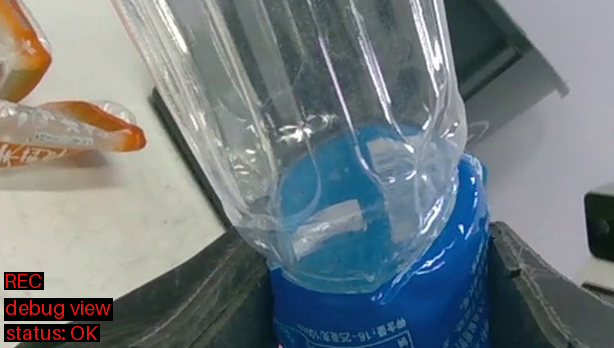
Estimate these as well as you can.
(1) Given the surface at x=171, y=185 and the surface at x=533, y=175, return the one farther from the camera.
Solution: the surface at x=533, y=175
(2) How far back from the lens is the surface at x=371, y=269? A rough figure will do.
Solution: 11 cm
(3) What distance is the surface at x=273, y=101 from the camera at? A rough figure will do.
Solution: 10 cm
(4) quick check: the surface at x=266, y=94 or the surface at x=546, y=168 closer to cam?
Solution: the surface at x=266, y=94
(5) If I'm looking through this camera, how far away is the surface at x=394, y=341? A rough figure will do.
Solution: 11 cm
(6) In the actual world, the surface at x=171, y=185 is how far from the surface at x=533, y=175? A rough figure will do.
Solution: 46 cm
